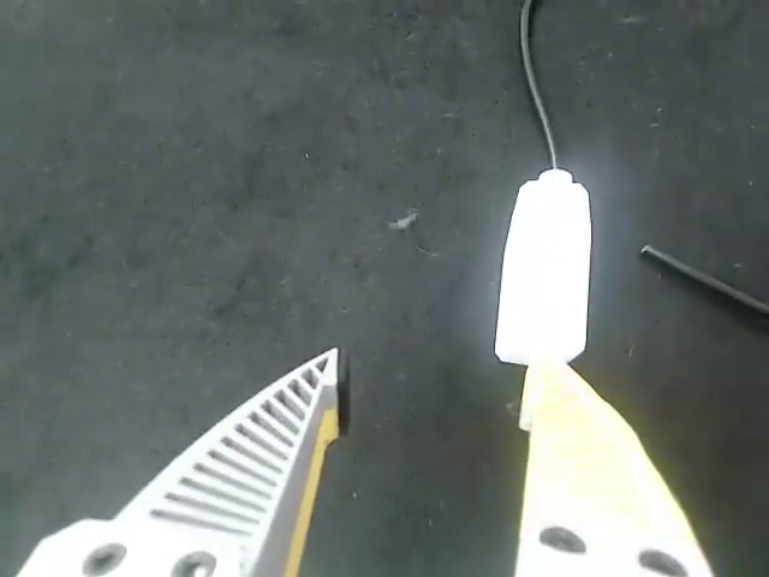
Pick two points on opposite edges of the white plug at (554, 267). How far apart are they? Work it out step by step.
Actual span ≈ 2.2 cm
Opposite edges: (503, 264), (589, 270)
Span in the image = √((589 - 503)² + (270 - 264)²) = 86 px
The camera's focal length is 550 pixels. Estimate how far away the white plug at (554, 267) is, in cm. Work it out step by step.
Distance = focal length · actual span / span in the image = 550 · 2.2 / 86 = 14.1 cm
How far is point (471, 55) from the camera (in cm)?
18.8
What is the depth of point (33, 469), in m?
0.170
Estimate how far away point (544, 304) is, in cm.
14.0
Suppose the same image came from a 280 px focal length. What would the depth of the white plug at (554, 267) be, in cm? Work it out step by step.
Distance = focal length · actual span / span in the image = 280 · 2.2 / 86 = 7.2 cm
